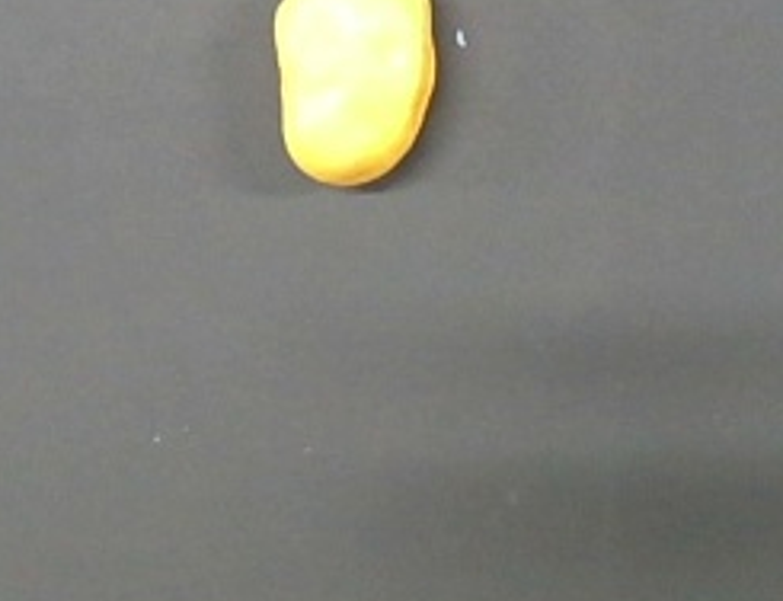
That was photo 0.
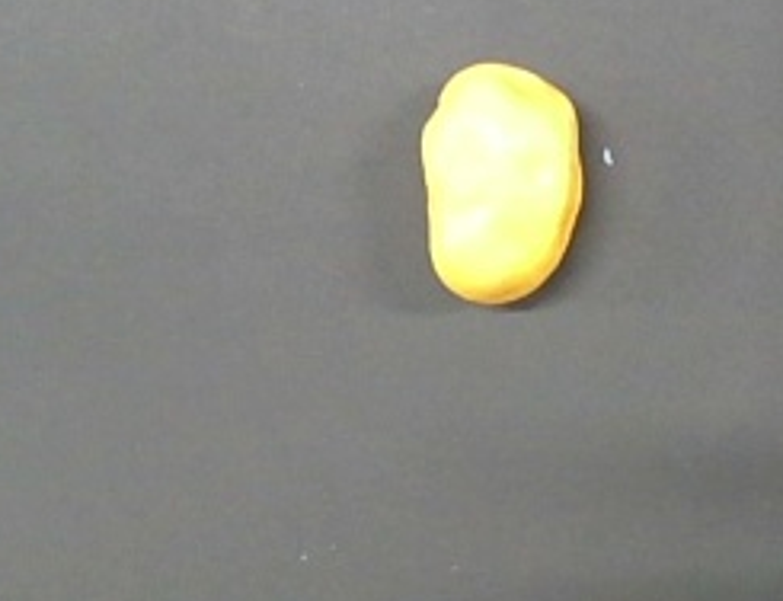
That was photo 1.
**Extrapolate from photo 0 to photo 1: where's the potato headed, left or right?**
Right.

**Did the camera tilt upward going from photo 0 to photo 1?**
Yes.

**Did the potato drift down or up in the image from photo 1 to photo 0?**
Up.

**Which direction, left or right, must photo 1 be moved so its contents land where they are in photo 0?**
Left.

